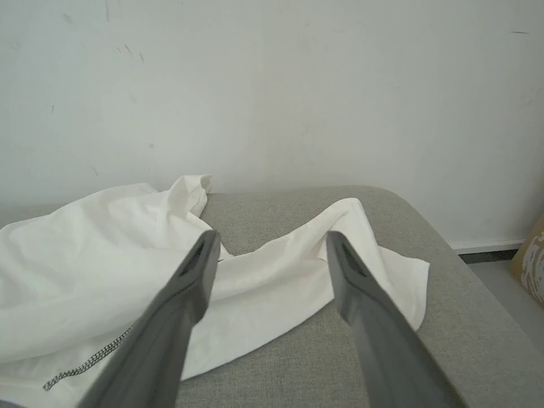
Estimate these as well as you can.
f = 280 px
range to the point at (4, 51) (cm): 42.2
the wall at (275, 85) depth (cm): 48.0
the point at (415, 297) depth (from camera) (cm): 28.2
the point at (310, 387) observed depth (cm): 21.0
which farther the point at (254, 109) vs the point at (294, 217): point at (254, 109)
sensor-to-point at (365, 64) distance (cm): 46.9
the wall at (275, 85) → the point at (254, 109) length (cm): 5.6
